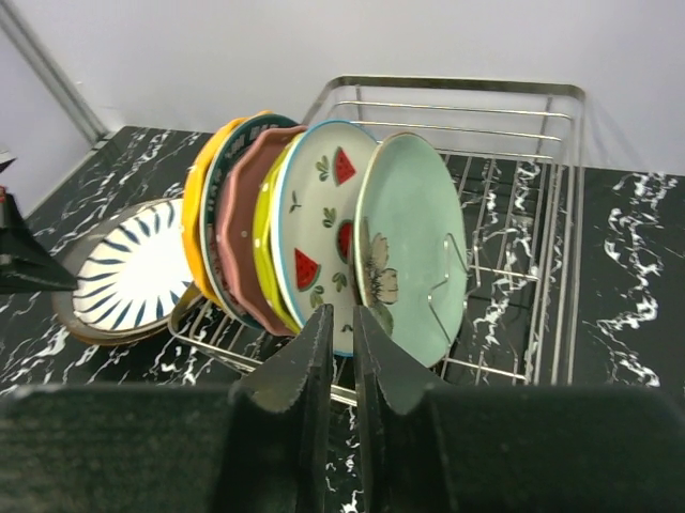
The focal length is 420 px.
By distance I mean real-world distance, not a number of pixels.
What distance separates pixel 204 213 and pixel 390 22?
32.7 cm

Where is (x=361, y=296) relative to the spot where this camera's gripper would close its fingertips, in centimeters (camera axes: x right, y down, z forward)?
(1.2, 0.6, 14.6)

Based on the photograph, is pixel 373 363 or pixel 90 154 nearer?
pixel 373 363

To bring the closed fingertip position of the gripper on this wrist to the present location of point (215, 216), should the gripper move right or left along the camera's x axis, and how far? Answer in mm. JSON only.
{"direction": "left", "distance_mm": 100}

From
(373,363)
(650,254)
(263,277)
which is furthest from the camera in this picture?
(650,254)

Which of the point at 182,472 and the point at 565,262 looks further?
the point at 565,262

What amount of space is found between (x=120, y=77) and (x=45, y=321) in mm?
424

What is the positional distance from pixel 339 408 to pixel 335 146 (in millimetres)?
240

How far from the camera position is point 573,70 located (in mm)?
448

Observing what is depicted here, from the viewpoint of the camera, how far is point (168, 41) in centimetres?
60.2

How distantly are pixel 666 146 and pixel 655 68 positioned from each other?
103 mm

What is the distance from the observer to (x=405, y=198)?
34.0 centimetres

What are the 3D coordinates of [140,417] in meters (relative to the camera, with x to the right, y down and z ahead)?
(-0.016, 0.012, 0.032)

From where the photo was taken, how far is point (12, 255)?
42.1 centimetres

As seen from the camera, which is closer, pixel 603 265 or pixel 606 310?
pixel 606 310

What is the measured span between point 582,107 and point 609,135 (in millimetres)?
58

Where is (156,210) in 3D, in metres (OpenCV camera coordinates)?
(-0.255, -0.069, 0.559)

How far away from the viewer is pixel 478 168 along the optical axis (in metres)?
0.56

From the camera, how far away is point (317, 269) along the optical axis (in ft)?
1.13

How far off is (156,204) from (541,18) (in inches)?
19.87

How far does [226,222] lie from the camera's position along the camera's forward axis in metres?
0.31

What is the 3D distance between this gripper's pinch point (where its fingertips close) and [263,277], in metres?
0.18

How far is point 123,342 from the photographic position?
0.45m

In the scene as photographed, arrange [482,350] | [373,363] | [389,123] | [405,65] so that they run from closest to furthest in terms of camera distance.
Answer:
[373,363]
[482,350]
[405,65]
[389,123]

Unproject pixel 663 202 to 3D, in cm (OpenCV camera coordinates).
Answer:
(36.6, -6.8, 47.9)

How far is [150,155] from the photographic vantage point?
0.72 metres

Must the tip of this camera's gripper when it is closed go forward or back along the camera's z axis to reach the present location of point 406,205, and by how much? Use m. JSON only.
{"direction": "forward", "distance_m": 0.192}
